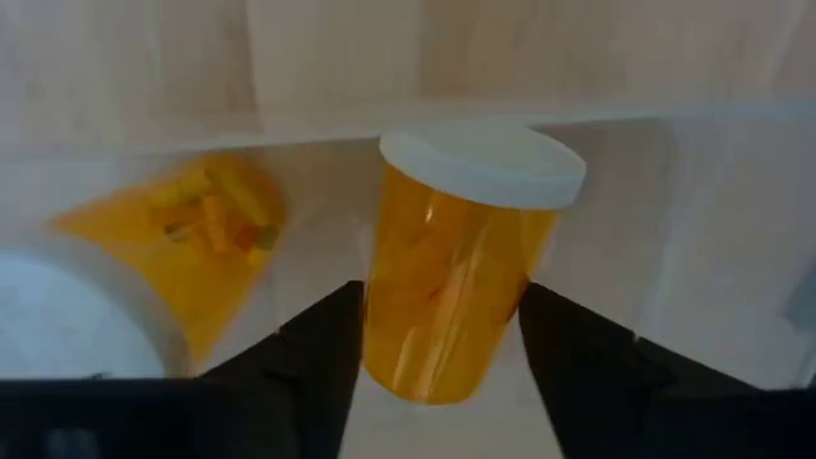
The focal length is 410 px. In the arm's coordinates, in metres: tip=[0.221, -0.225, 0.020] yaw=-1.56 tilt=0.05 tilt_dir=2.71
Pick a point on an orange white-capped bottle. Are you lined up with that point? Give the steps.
Orange white-capped bottle: pixel (454, 260)
Where the gripper would land: (449, 305)
Gap right in the picture ≈ 0.000 m
Gap up in the picture ≈ 0.020 m
Picture right, in the arm's axes = (cos(yaw), sin(yaw)) = (cos(-1.56), sin(-1.56)) = (0.011, -1.000)
Picture up, in the arm's axes = (-sin(yaw), cos(yaw)) = (1.000, 0.011)
Move = gap right × picture right + gap up × picture up = 0.000 × (0.011, -1.000) + 0.020 × (1.000, 0.011) = (0.020, 0.000) m
Target = tip + move = (0.221, -0.225) + (0.020, 0.000) = (0.241, -0.225) m
Distance to move = √(0.020² + 0.000²) = 0.02000 m
Lined up (within 0.02 m)? 0.02000 ≥ 0.02, so no
